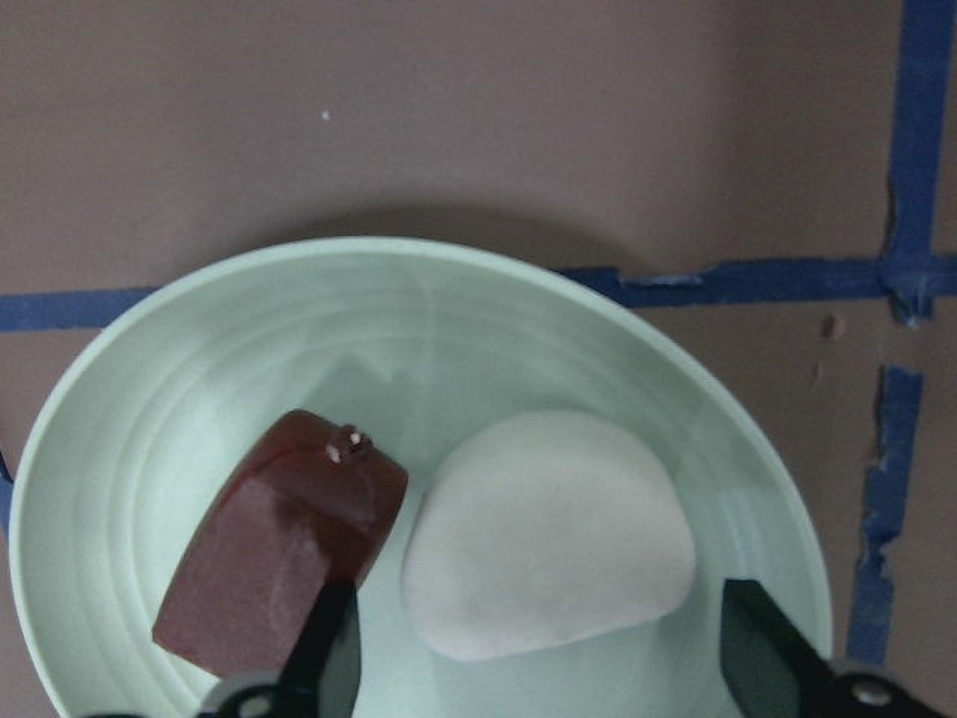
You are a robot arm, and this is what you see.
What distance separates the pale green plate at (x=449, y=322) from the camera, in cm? 16 cm
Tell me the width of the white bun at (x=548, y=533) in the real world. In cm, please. 7 cm
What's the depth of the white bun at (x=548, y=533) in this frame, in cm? 17 cm
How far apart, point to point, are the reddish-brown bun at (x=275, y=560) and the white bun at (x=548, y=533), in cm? 6 cm
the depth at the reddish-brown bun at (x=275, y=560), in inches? 6 in
